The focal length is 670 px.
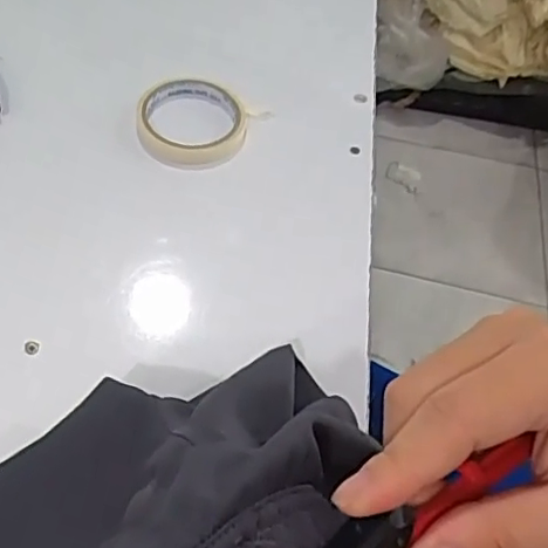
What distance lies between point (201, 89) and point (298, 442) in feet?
1.296

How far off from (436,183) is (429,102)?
0.992 feet

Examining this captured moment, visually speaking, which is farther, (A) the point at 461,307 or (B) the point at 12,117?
(A) the point at 461,307

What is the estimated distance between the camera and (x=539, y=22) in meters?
1.467

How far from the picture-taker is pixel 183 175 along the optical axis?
533mm

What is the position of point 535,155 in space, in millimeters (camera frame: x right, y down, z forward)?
(631, -292, 1673)

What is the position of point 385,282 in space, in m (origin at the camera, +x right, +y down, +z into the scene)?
(0.229, 0.015, 1.430)

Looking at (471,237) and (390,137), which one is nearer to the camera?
(471,237)

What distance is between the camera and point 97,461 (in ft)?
1.006

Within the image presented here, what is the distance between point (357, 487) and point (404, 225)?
128.5cm

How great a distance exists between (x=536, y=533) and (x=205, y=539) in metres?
0.097

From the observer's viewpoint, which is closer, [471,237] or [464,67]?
[471,237]

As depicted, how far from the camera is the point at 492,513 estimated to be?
0.215 metres

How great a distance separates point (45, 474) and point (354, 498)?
0.173 meters

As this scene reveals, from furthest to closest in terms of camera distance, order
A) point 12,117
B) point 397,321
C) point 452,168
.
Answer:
1. point 452,168
2. point 397,321
3. point 12,117

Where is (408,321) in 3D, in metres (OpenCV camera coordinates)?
(0.267, 0.092, 1.401)

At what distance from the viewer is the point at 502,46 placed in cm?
156.8

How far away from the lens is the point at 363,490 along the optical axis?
0.208 metres

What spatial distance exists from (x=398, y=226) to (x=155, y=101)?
978 mm

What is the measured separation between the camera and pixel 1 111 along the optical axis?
1.726 feet

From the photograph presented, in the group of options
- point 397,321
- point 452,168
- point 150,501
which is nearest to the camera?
point 150,501

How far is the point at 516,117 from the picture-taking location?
169.4cm

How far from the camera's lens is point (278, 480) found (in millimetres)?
227
